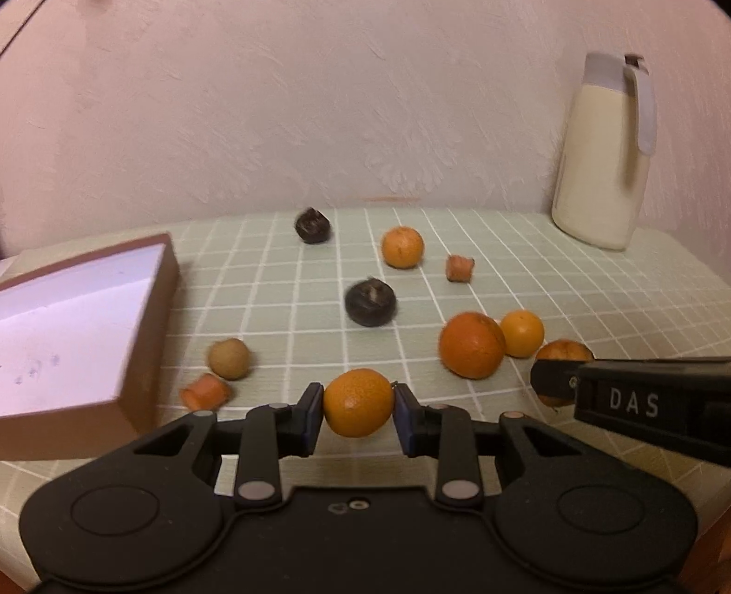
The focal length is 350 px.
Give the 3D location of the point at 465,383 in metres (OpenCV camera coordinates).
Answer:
(0.063, 0.054, 0.206)

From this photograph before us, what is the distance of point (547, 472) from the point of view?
60 mm

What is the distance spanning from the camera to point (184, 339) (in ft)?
0.772

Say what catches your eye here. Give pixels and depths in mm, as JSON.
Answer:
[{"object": "checked tablecloth", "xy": [601, 296], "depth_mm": 292}, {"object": "open cardboard box", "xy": [157, 292], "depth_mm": 225}]

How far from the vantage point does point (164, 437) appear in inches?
2.99

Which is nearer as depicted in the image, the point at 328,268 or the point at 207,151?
the point at 328,268

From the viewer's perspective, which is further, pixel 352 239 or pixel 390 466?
pixel 352 239

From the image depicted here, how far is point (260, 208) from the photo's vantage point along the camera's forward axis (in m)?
0.459

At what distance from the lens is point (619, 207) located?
0.349 meters

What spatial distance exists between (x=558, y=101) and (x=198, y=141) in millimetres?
519

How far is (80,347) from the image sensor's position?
215 mm

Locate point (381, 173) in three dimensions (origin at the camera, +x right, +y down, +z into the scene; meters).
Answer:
(0.022, -0.169, 0.453)

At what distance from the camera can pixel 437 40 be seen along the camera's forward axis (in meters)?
0.353

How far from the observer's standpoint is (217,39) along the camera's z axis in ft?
1.045

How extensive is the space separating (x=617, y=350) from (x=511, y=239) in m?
0.201

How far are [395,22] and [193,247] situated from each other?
0.374 meters

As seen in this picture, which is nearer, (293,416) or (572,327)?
(293,416)

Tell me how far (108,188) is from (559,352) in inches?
22.66
